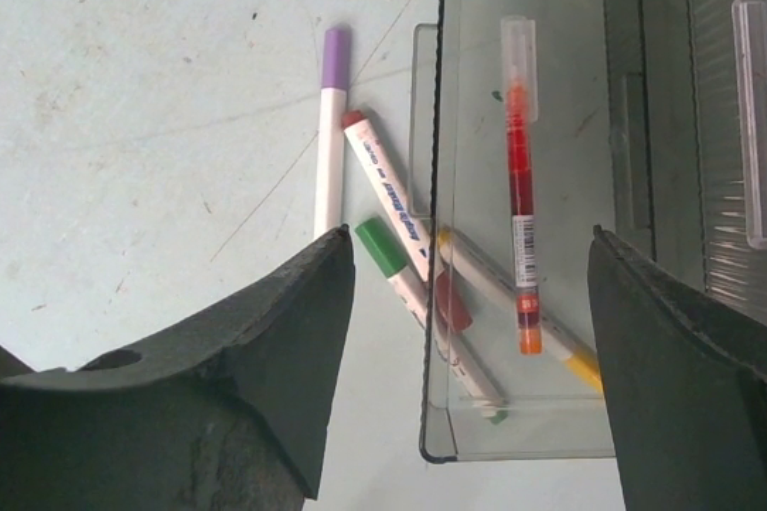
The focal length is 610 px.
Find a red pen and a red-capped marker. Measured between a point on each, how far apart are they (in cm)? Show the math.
Red pen: pixel (520, 213), depth: about 25.3 cm
Red-capped marker: pixel (374, 171), depth: about 30.4 cm
Difference across the image: about 7.1 cm
Depth difference = 30.4 - 25.3 = 5.1 cm
Total distance = sqrt(difference across the image^2 + depth difference^2) = sqrt(7.1^2 + 5.1^2) = 8.7 cm
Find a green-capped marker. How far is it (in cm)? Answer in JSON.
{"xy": [388, 263], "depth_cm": 30.5}
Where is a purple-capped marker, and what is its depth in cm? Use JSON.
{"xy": [329, 138], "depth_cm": 30.6}
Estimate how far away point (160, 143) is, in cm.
30.8
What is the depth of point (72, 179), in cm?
30.4
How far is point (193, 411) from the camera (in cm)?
6.3
